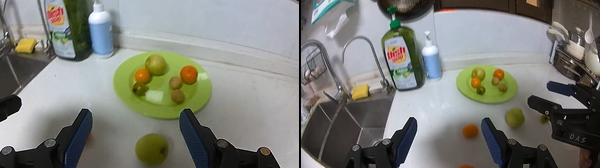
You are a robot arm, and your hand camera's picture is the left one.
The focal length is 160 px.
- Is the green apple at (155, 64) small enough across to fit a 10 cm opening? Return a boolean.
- True
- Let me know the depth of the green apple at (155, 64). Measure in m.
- 0.362 m
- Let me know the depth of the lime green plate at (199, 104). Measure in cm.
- 29.3 cm
